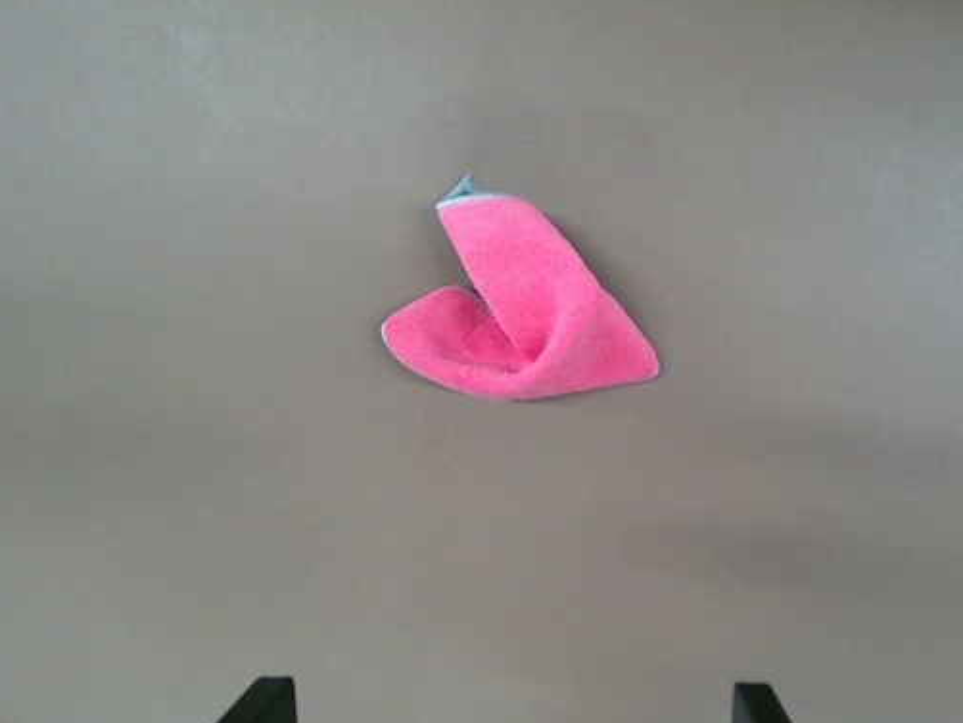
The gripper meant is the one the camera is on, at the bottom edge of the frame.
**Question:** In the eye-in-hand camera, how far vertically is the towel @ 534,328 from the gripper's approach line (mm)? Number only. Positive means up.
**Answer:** +86

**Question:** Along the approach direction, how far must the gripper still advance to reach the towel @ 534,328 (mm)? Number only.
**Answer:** 348

